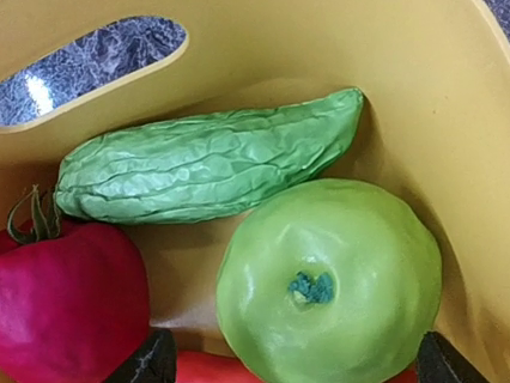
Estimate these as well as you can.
Q: How wide must the gripper open to fit around the green cucumber at (x=206, y=166)? (Unit: cm) Roughly is fine.
A: 4 cm
